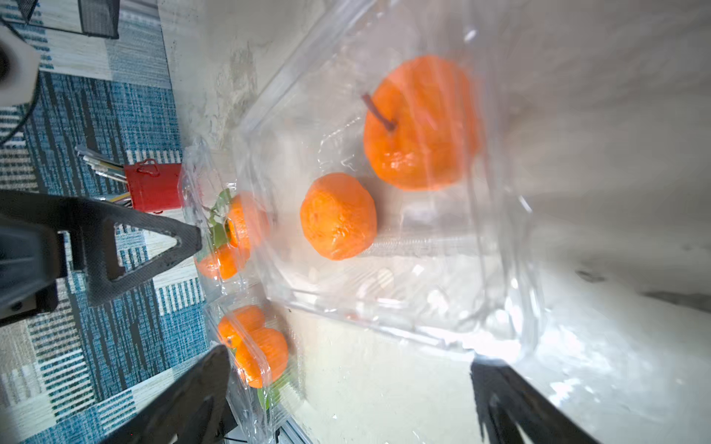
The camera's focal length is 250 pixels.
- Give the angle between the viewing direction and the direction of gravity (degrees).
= 47
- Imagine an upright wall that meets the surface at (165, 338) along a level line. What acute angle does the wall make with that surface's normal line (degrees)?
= 90
